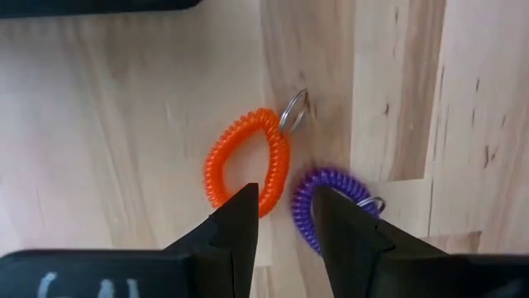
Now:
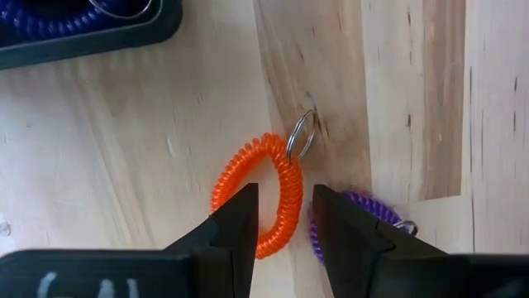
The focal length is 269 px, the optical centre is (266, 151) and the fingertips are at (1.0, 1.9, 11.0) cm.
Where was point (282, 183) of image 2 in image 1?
[272, 154]
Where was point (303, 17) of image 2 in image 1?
[305, 5]
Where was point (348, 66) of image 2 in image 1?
[339, 54]
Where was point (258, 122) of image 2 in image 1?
[252, 96]
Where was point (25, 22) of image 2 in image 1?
out of view
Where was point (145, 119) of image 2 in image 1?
[146, 86]
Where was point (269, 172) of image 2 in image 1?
[261, 142]
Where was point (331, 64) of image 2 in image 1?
[325, 51]
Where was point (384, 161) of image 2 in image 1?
[362, 142]
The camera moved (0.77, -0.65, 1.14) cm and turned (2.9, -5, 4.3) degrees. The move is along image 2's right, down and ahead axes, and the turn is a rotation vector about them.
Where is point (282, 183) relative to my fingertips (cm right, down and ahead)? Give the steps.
In image 1: (272, 154)
Lens distortion: small
Without the rotation = (272, 154) rotated by (-2.9, 5, -4.3) degrees = (296, 166)
Disparity in y = 166 - 183 = -17 px
Pixels from centre = 166 - 151 = 15 px
Depth = (focal length * move down - pixels from centre * move ahead) / disparity = (269 * (-0.65) - 15 * 1.14) / (-17) = (-174.85 - 17.1) / (-17) = -191.95 / (-17) = 11.3 cm
Right of the camera = (x - centre x) * depth / focal length = (282 - 266) * 11.3 / 269 = 0.7 cm
Down from the camera = (y - centre y) * depth / focal length = (183 - 151) * 11.3 / 269 = 1.3 cm
Offset = (right, down, depth) - fingertips = (0.7, 1.3, 11.3) - (1.0, 1.9, 11.0) = (-0.3, -0.6, 0.3) cm
Between the fingers? maybe
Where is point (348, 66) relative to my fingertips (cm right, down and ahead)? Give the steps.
In image 1: (339, 54)
Lens distortion: small
Without the rotation = (339, 54) rotated by (-2.9, 5, -4.3) degrees = (356, 61)
Disparity in x = 356 - 348 = 8 px, too small to triangulate
Estimated depth ~ 12.2 cm
Right of the camera = (x - centre x) * depth / focal length = (348 - 266) * 12.2 / 269 = 3.7 cm
Down from the camera = (y - centre y) * depth / focal length = (66 - 151) * 12.2 / 269 = -3.9 cm
Offset = (right, down, depth) - fingertips = (3.7, -3.9, 12.2) - (1.0, 1.9, 11.0) = (2.7, -5.8, 1.2) cm
Between the fingers? no
